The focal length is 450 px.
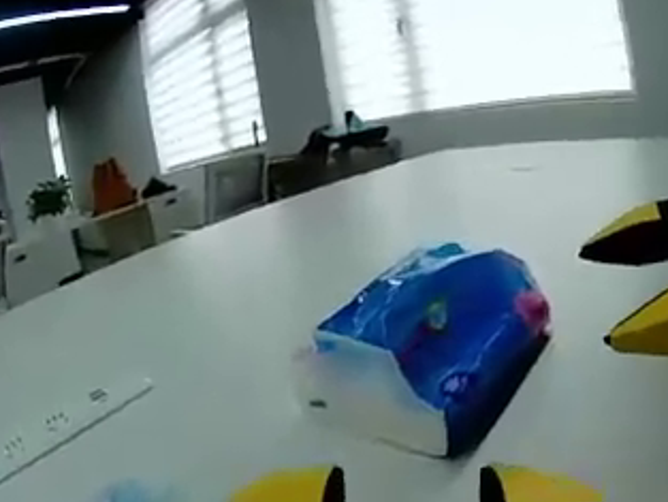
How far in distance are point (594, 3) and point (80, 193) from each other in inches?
221.61

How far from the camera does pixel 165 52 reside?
3753mm

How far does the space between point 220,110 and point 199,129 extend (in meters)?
0.360

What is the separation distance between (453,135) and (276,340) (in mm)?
2085

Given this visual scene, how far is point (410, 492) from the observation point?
6.75 inches

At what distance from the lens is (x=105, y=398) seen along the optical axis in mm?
310

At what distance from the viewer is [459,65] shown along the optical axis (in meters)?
2.120

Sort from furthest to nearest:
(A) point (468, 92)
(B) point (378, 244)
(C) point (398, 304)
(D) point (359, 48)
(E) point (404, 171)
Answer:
(D) point (359, 48) → (A) point (468, 92) → (E) point (404, 171) → (B) point (378, 244) → (C) point (398, 304)

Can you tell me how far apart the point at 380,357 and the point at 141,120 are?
457.1 centimetres

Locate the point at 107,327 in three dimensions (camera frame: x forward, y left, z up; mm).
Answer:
(482, 271, -87)

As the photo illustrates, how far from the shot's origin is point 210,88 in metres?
3.442

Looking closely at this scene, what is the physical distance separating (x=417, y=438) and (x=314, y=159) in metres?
2.253

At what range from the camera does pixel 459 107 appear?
2160 millimetres

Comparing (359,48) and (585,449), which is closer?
(585,449)

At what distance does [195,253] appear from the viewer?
0.776 metres

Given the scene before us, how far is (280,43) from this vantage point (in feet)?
9.069

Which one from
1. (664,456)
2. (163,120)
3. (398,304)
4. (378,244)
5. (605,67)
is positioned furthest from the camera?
(163,120)

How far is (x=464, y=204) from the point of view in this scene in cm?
70.2

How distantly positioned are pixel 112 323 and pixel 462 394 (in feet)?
1.463

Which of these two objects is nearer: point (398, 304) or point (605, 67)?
point (398, 304)

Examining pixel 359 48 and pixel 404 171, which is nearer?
pixel 404 171

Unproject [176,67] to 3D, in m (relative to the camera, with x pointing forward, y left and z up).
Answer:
(3.689, 1.490, 1.624)

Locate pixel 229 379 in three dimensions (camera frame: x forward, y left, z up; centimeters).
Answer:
(30.7, 7.7, -8.9)
